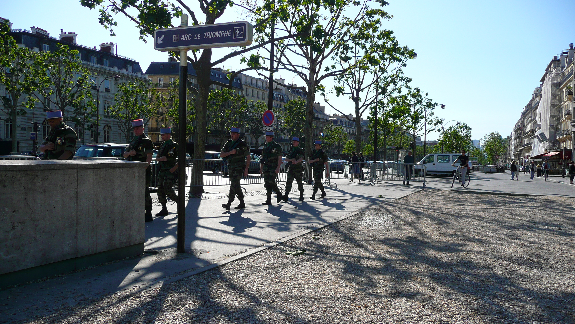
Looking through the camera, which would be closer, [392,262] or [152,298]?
[152,298]

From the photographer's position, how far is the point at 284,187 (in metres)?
16.5

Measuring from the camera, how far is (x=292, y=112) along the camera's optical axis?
234 ft

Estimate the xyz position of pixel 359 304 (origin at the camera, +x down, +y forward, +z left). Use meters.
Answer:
(1.14, 3.54, -0.58)

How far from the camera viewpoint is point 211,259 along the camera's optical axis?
4949 millimetres

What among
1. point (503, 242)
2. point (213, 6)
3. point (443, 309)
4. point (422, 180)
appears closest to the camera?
point (443, 309)

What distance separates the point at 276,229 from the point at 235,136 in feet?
9.22

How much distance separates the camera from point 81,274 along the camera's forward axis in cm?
419

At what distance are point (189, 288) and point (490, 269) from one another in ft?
10.4

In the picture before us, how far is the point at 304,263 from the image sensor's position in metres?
4.91

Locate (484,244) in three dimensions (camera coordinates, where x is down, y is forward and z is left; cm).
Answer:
(115, 613, -274)

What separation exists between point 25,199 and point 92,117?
56.1 meters

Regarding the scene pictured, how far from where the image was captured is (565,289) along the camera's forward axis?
4020mm

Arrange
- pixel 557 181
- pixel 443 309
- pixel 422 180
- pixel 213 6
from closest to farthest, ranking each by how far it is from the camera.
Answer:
pixel 443 309 < pixel 213 6 < pixel 422 180 < pixel 557 181

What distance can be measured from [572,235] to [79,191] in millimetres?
7188

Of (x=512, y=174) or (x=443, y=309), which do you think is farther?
(x=512, y=174)

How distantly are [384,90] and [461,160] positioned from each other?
11.2 meters

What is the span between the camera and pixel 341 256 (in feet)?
17.5

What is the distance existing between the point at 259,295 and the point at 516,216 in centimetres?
772

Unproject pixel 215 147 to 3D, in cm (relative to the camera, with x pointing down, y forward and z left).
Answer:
(-208, 6262, 1031)

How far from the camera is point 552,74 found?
236 ft

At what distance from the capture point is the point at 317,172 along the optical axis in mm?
12844

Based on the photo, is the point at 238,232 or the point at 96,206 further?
the point at 238,232
